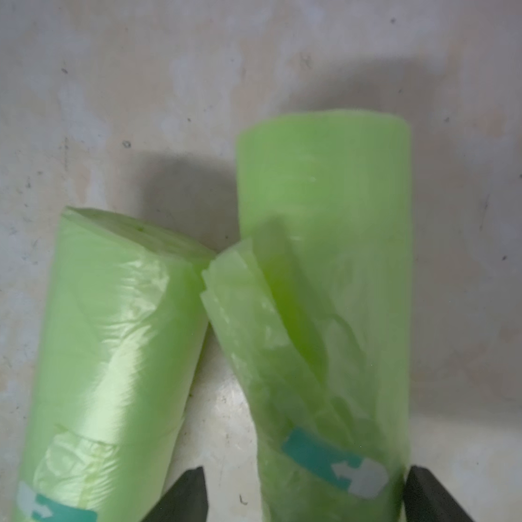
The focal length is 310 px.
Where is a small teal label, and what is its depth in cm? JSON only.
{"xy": [73, 519], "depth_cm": 10.6}
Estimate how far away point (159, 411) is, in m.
0.100
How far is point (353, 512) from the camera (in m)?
0.080
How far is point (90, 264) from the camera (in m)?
0.094
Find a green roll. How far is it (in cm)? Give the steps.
Position in the image: (126, 321)
Edge pixels: (34, 381), (184, 405)
Span in the image = sqrt((184 - 34)^2 + (405 - 381)^2) = 152 px
Actual span: about 4.9 cm
Depth = focal length * actual span / span in the image = 310 * 4.9 / 152 = 10.0 cm
